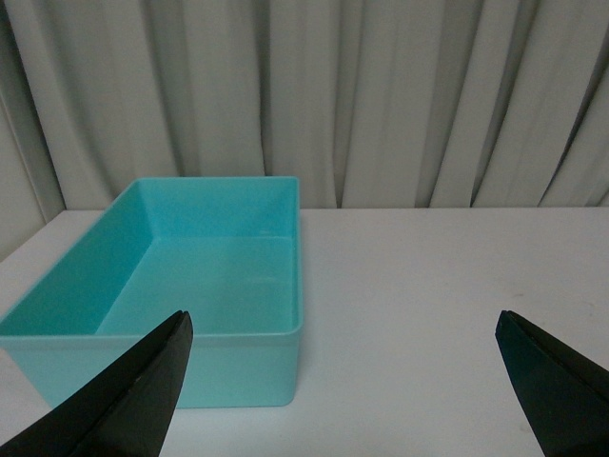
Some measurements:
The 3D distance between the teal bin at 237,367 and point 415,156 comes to 456 mm.
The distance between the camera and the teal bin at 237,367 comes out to 303 mm.
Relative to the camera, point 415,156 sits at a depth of 618 mm.
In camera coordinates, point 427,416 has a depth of 352 mm.
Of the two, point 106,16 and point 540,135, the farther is point 540,135.
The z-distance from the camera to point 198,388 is 327 mm.
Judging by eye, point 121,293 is 484 mm from the camera.
